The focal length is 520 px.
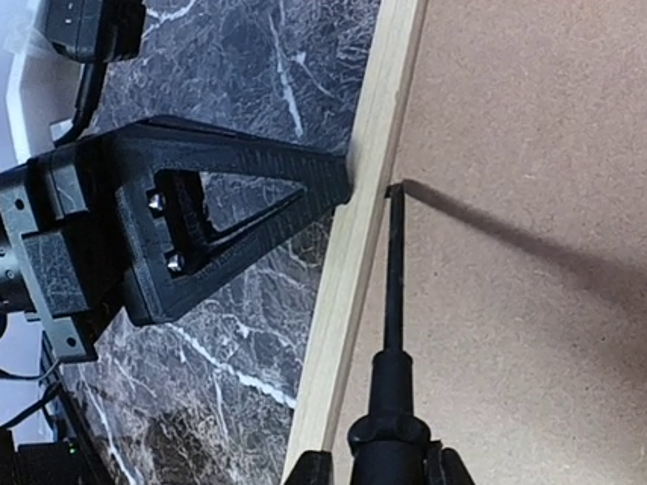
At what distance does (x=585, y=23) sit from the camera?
0.127 metres

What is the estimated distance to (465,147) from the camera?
163 millimetres

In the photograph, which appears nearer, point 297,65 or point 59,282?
point 59,282

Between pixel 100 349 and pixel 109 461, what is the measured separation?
0.326 feet

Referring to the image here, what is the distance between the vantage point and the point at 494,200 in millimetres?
153

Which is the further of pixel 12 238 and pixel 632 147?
pixel 12 238

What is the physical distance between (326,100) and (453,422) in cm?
14.7

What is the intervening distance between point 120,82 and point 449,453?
0.461m

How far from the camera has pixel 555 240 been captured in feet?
0.438

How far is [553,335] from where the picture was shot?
134mm

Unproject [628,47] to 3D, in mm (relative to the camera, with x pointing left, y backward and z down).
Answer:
(-82, -116, -52)

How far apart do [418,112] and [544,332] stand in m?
0.090

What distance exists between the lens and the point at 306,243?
23.0cm

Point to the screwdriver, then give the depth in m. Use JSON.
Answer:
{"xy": [388, 444], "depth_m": 0.089}

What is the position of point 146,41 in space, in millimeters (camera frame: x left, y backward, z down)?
(158, -413, -172)

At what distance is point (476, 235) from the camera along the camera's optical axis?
15.8 centimetres

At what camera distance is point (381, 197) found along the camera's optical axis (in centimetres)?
18.9

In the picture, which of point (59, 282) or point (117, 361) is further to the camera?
point (117, 361)
